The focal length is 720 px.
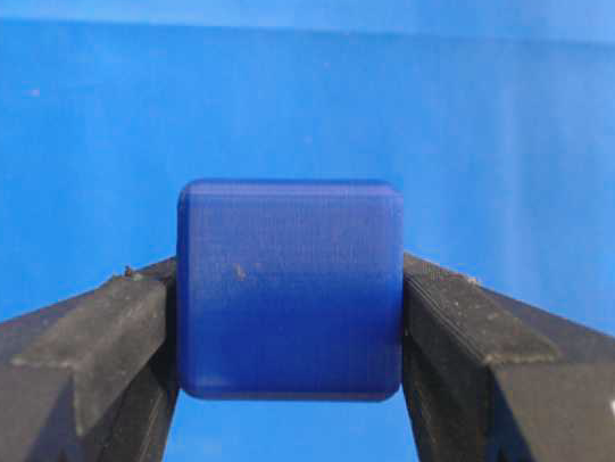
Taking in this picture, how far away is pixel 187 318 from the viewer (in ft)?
0.44

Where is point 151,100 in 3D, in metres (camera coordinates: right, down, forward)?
(-0.080, -0.067, 0.371)

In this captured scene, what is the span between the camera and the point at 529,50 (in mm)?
386

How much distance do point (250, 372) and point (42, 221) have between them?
26.3 cm

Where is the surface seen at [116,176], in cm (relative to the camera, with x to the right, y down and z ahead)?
(-9.8, -2.8, 36.8)

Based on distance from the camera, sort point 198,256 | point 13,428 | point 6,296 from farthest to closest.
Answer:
point 6,296 > point 198,256 > point 13,428

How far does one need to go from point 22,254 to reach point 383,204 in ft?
0.91

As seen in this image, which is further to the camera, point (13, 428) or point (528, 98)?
point (528, 98)

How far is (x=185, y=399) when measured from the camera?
14.38 inches

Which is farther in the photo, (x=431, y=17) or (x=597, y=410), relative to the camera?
(x=431, y=17)

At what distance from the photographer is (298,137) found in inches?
14.78

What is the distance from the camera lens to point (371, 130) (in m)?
0.38

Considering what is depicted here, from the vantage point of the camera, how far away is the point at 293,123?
376 millimetres

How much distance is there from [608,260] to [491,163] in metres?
0.08

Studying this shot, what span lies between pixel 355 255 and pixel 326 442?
25.5 centimetres

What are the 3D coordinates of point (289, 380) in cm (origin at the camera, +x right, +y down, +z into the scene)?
(-0.3, 2.8, 13.5)

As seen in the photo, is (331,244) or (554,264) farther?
(554,264)

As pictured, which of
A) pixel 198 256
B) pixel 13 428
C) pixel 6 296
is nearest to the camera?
pixel 13 428

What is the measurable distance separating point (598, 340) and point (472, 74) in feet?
0.99

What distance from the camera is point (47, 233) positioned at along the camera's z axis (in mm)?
364

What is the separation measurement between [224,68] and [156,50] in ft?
0.12

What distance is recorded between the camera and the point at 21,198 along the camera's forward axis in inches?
14.32

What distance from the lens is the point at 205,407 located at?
0.37m
